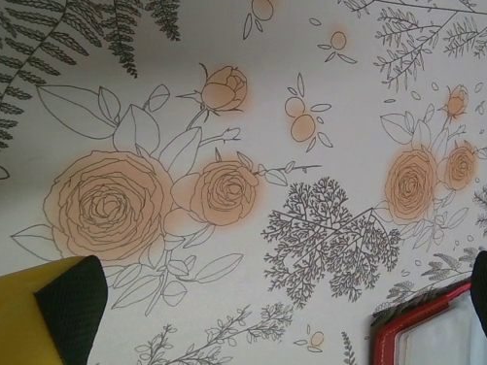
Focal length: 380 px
Query: What's the range from the camera to the card holder at column 394, row 339, in cm? Reply in plain English.
Result: About 19.6 cm from the camera.
Query: which way to nudge the arm for the card holder at column 394, row 339, left or right
Reply in plain English.
Result: My answer: right.
Query: in gripper frame, up/down to the card holder at column 394, row 339, in cm? Reply in plain English.
Result: It's 11.1 cm down.
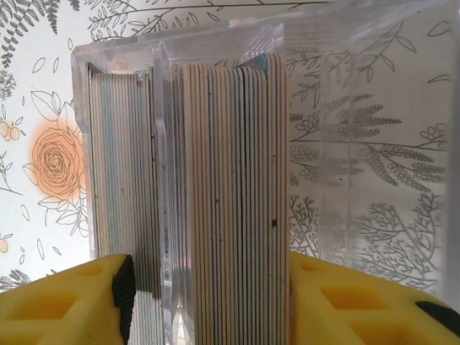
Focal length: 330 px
Query: What's the range from the camera to the credit cards, in cm? Reply in plain English.
Result: About 7.3 cm from the camera.
Query: in gripper frame, up/down to the credit cards, in cm? Reply in plain English.
Result: It's 3.4 cm up.
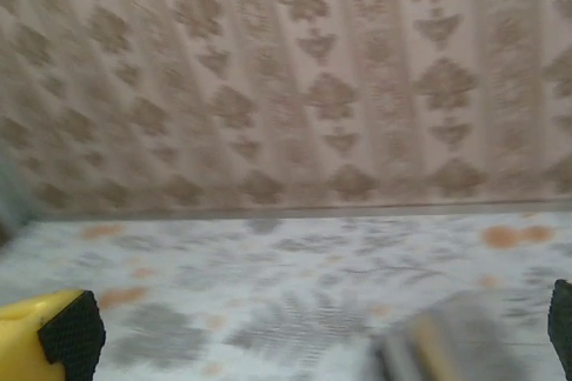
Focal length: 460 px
Query: What's the range from the camera to the box at column 458, row 358, in cm? Reply in plain English.
Result: About 36.6 cm from the camera.
Query: in gripper frame, up/down to the box at column 458, row 358, in cm? Reply in plain English.
Result: It's 24.6 cm down.
